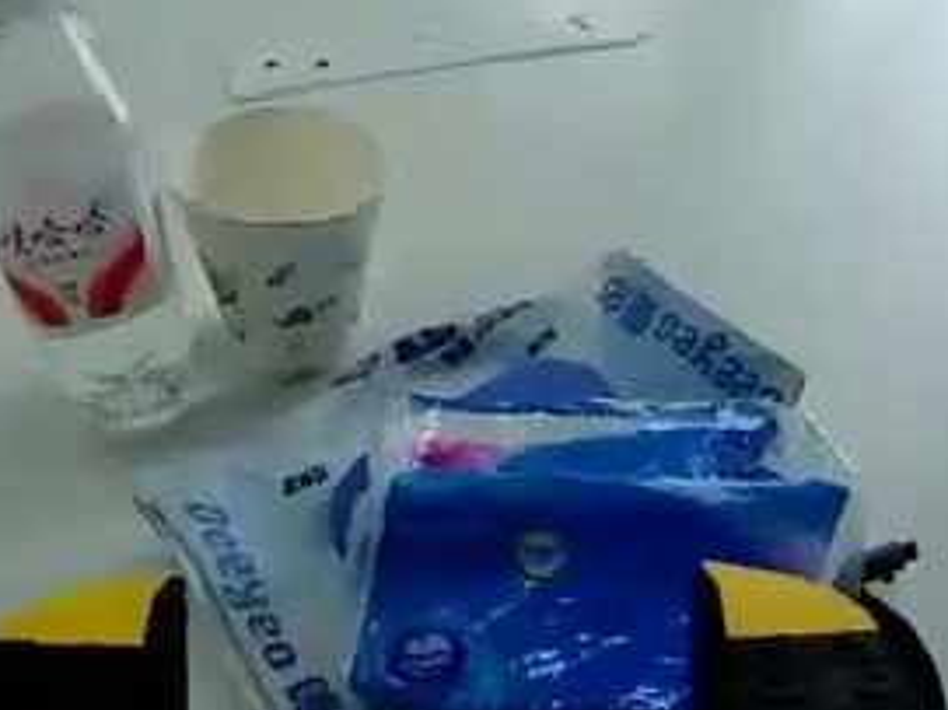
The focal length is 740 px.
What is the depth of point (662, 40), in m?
0.52
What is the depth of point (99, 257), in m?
0.19
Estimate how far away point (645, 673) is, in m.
0.17
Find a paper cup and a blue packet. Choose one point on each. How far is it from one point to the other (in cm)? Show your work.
Paper cup: at (285, 176), depth ≈ 25.1 cm
Blue packet: at (533, 592), depth ≈ 18.7 cm
Gap in the image plane ≈ 14.4 cm
Depth gap = 25.1 - 18.7 = 6.4 cm
Distance = √(gap in the image plane² + depth gap²) = √(14.4² + 6.4²) = 15.8 cm
